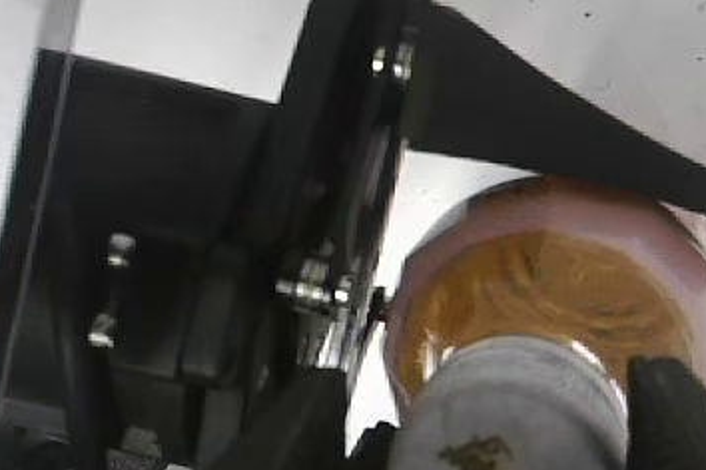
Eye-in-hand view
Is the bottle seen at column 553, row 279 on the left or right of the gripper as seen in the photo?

Confirmed: right.

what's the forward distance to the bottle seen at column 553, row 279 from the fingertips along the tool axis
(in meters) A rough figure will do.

The bottle seen at column 553, row 279: 0.04 m.

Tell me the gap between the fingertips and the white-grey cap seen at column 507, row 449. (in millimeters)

Something like 7 mm.

